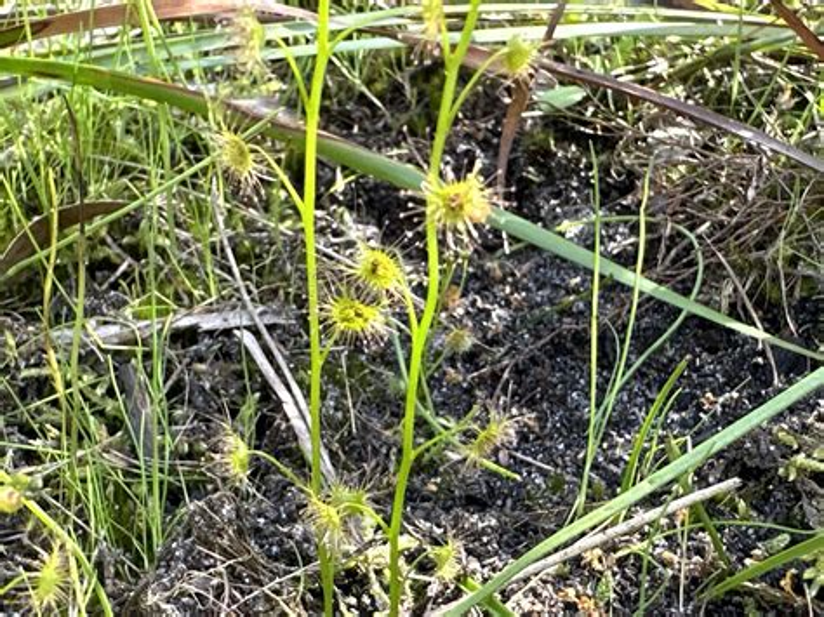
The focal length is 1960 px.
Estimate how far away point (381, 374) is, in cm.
48.2
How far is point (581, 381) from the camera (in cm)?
47.8
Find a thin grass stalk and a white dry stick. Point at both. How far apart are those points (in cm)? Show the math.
Thin grass stalk: pixel (593, 334), depth ≈ 43.7 cm
White dry stick: pixel (259, 358), depth ≈ 47.3 cm
Gap across the image ≈ 7.8 cm
Depth gap = 47.3 − 43.7 = 3.6 cm
Total distance = √(gap across the image² + depth gap²) = √(7.8² + 3.6²) = 8.6 cm
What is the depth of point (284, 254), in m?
0.50
